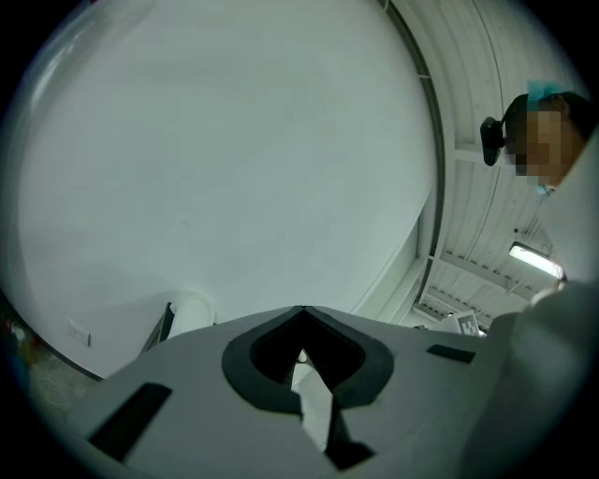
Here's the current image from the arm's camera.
### Tell me the distance from the viewpoint to the dish at [190, 312]. Report lengths in inches. Round it.
10

### So how far is the dish at [190, 312] from the point at [279, 296] in inches? Round it.
10

### Can you estimate how far the point at [233, 311] is from the point at [182, 317] in inches? Round it.
5

### Between the point at [392, 302] and the point at [233, 311], which is at greater depth?
point at [392, 302]

### Depth of the point at [350, 164] from the viewer in inches? Round it.
16

### Distance of the point at [279, 296] from the lens in inches? Round it.
16

